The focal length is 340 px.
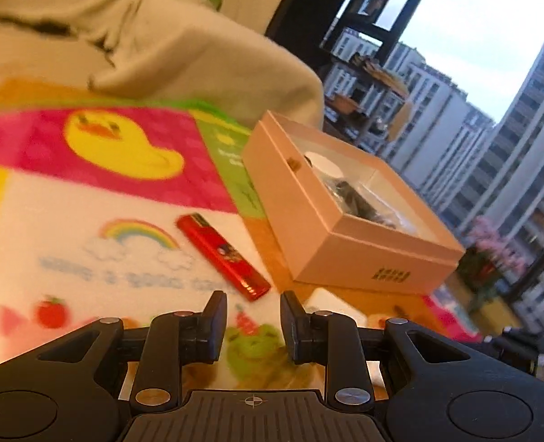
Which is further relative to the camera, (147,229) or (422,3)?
(422,3)

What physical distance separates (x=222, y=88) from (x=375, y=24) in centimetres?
268.0

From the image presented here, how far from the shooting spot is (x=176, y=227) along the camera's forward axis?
0.24 metres

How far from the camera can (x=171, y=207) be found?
25.4 centimetres

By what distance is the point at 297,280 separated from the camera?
0.26m

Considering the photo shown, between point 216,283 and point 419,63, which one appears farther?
point 419,63

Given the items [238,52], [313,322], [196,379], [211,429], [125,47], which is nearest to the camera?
[211,429]

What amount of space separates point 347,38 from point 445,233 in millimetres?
3055

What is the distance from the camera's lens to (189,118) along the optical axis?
41.5 centimetres

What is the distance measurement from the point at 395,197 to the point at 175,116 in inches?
11.92

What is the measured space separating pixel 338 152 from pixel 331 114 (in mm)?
2551

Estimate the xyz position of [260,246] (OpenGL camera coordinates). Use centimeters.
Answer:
(-0.9, -2.1, -27.5)

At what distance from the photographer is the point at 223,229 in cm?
26.7

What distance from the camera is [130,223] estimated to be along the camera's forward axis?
215mm

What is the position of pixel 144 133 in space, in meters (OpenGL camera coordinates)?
(-0.133, 0.092, -0.329)

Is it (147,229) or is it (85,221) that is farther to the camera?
(147,229)

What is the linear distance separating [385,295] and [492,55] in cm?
254.6

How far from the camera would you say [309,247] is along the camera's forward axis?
25.1cm

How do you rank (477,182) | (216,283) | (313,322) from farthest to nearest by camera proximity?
(477,182) > (216,283) > (313,322)

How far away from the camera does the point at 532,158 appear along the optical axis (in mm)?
1771

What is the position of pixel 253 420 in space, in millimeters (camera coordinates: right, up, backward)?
(-3, -37, -55)

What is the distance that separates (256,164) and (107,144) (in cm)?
15.5

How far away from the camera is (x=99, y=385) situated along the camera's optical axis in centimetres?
6.2
